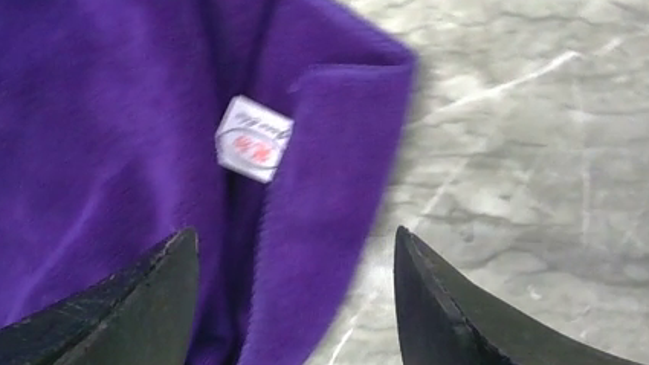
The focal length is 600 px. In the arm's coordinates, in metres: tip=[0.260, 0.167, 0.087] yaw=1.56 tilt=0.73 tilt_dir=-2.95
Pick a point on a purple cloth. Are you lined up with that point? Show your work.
Purple cloth: at (46, 8)
Spot straight below the gripper: (338, 189)
Gap right in the picture ≈ -0.103 m
Gap up in the picture ≈ 0.066 m
Picture right, in the arm's axes = (cos(yaw), sin(yaw)) = (cos(1.56), sin(1.56)) = (0.011, 1.000)
Picture up, in the arm's axes = (-sin(yaw), cos(yaw)) = (-1.000, 0.011)
Move = gap right × picture right + gap up × picture up = -0.103 × (0.011, 1.000) + 0.066 × (-1.000, 0.011) = (-0.067, -0.102) m
Target = tip + move = (0.260, 0.167) + (-0.067, -0.102) = (0.193, 0.065) m
Distance to move = √((-0.067)² + (-0.102)²) = 0.122 m
Lined up (within 0.02 m)? 0.122 ≥ 0.02, so no
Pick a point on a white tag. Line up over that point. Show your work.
White tag: at (252, 133)
Spot straight below the gripper: (338, 189)
Gap right in the picture ≈ -0.030 m
Gap up in the picture ≈ 0.022 m
Picture right, in the arm's axes = (cos(yaw), sin(yaw)) = (cos(1.56), sin(1.56)) = (0.011, 1.000)
Picture up, in the arm's axes = (-sin(yaw), cos(yaw)) = (-1.000, 0.011)
Move = gap right × picture right + gap up × picture up = -0.030 × (0.011, 1.000) + 0.022 × (-1.000, 0.011) = (-0.022, -0.030) m
Target = tip + move = (0.260, 0.167) + (-0.022, -0.030) = (0.238, 0.137) m
Distance to move = √((-0.022)² + (-0.030)²) = 0.037 m
Lined up before moving (within 0.02 m)? 0.037 ≥ 0.02, so no
